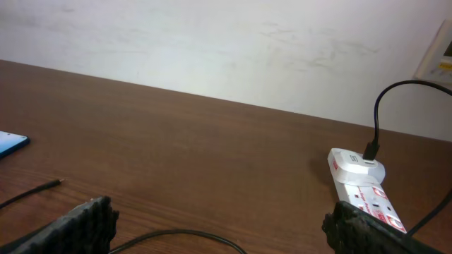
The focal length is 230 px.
How far apart sideways are the gripper tips and the phone, and in what direction in inches?
Left: 13.6 inches.

how much further does the gripper need to advance to be level with the phone
[inches]
9.9 inches.

